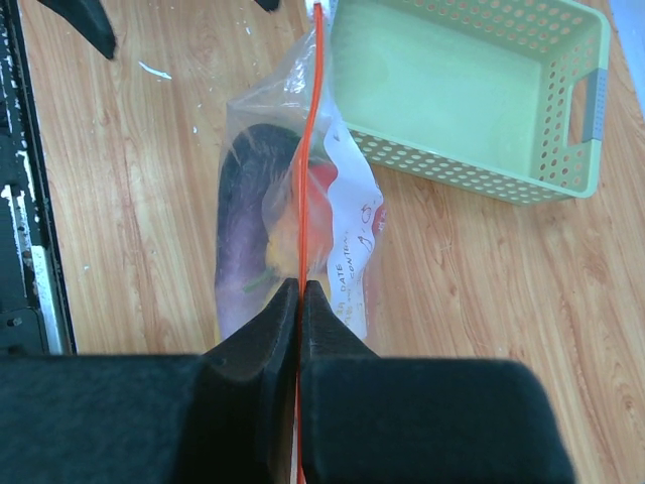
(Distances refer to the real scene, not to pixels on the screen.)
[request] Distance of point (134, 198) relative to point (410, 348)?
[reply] Approximately 31.1 centimetres.
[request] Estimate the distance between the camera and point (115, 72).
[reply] Approximately 38.0 centimetres.
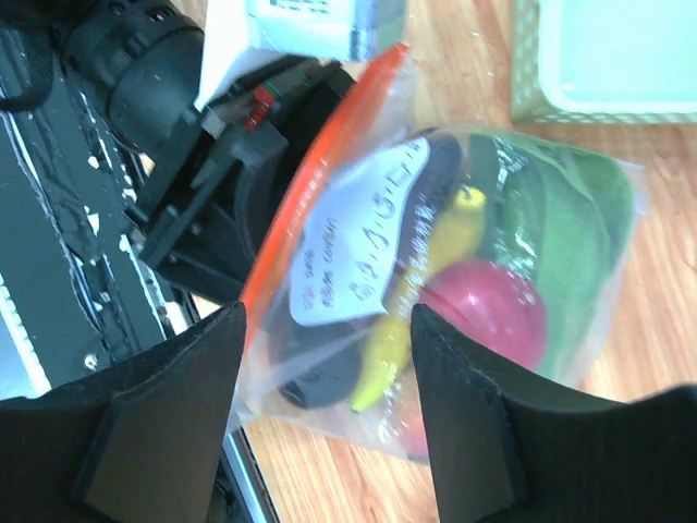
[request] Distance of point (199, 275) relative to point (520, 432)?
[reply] Approximately 18.8 centimetres.
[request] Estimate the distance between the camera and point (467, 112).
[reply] Approximately 30.1 centimetres.
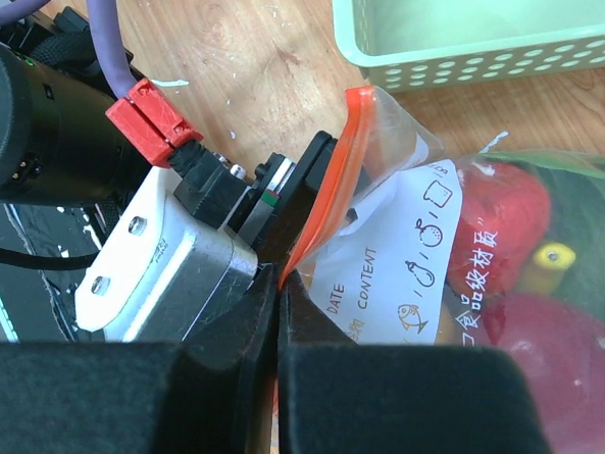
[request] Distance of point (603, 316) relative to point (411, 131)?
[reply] Approximately 12.9 centimetres.
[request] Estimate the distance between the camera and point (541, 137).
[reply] Approximately 26.2 centimetres.
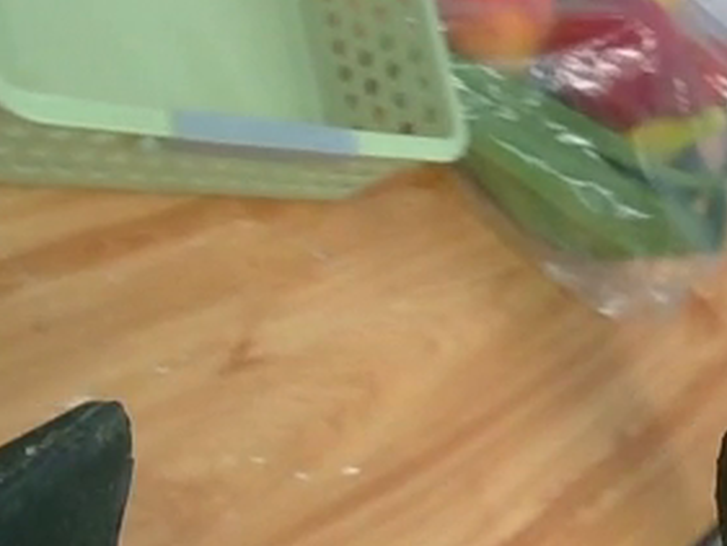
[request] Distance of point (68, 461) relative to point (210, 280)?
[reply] Approximately 31.2 centimetres.
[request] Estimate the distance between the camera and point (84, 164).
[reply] Approximately 38.4 centimetres.
